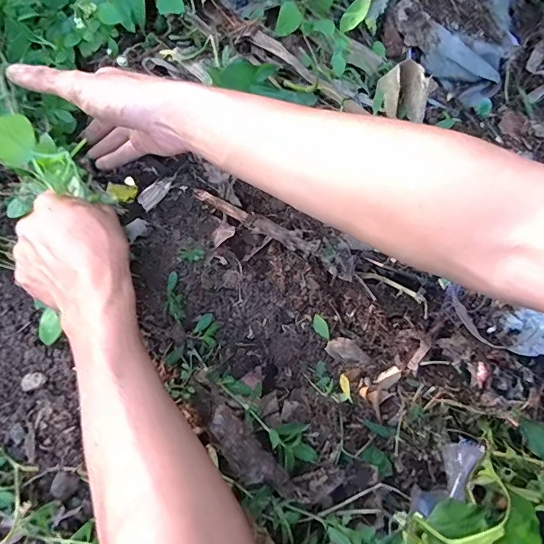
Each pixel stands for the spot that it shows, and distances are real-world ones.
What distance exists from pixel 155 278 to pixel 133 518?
208 mm

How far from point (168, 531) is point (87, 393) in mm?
101

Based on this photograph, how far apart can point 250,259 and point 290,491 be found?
8.48 inches

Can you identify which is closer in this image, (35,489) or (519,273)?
(519,273)

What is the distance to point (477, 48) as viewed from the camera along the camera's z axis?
598 millimetres

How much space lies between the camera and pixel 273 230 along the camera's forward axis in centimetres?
43.2

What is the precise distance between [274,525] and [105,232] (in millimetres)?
278

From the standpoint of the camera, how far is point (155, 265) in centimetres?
42.2

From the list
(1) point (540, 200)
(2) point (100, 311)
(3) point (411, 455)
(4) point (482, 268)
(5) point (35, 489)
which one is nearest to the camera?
(1) point (540, 200)

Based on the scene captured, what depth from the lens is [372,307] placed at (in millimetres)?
460

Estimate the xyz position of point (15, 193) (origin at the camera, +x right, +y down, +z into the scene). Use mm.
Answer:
(-254, -79, 447)

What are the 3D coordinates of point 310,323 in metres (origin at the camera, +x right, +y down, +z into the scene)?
(0.040, 0.052, 0.453)

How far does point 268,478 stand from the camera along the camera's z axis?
1.203 feet

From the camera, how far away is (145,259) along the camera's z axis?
1.400 feet

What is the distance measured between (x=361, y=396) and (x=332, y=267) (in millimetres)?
131

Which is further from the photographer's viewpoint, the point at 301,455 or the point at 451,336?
the point at 451,336

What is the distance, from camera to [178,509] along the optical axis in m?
0.263

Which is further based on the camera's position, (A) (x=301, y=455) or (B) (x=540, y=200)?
(A) (x=301, y=455)

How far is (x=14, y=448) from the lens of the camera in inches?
14.79

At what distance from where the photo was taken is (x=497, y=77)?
617mm

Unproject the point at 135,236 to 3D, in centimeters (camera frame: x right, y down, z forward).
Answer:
(-13.3, -3.6, 43.7)

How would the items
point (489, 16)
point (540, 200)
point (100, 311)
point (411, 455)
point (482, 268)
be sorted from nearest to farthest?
point (540, 200), point (482, 268), point (100, 311), point (411, 455), point (489, 16)

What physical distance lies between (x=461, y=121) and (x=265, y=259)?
38.4 centimetres
